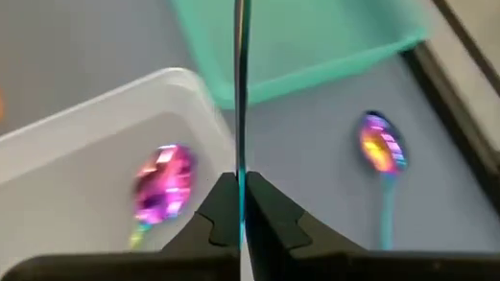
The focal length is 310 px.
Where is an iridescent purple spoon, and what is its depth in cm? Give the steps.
Pixel: (166, 175)
Opposite edges: (146, 231), (178, 145)
Span in pixels = sqrt((178 - 146)^2 + (231 - 145)^2) = 92 px
Actual span ≈ 7.3 cm
Distance = focal length * actual span / span in pixels = 310 * 7.3 / 92 = 24.6 cm
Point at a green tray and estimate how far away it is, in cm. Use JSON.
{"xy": [337, 19], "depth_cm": 32.0}
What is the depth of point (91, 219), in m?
0.245
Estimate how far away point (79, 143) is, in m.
0.260
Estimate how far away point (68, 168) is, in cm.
25.3
